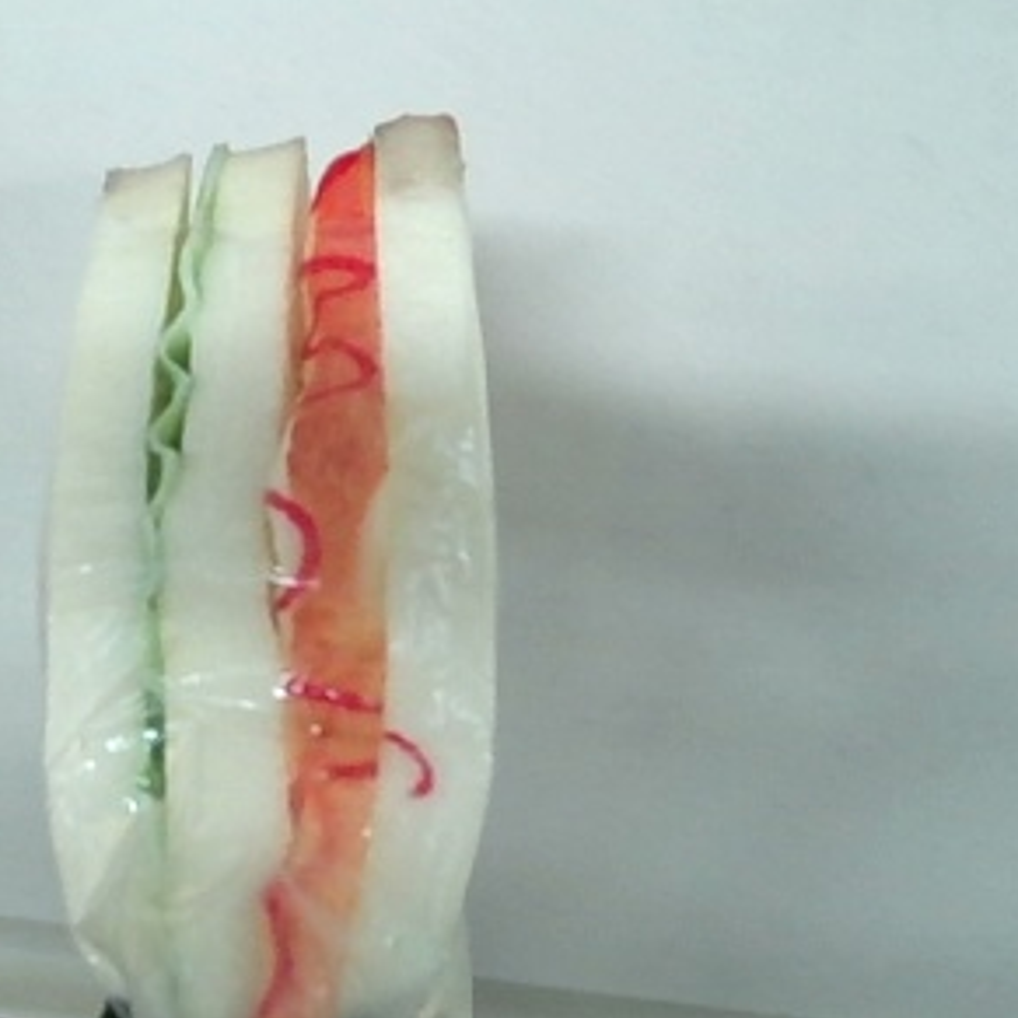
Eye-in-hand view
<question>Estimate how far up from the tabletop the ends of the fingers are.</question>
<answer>approx. 0.112 m</answer>
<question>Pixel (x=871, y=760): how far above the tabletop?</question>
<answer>approx. 0.000 m</answer>
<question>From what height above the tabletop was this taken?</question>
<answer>approx. 0.252 m</answer>
